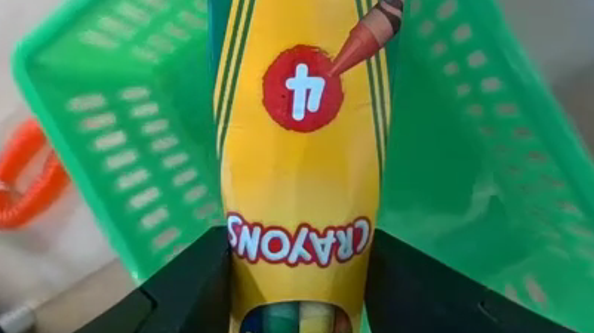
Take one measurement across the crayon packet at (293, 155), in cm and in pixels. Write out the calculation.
Real span: about 3.0 cm
Opposite edges: (218, 155), (384, 155)
Apparent span = 384 - 218 = 166 px
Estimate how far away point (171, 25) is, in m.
0.157
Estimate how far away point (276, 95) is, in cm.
8.1
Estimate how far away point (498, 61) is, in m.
0.105
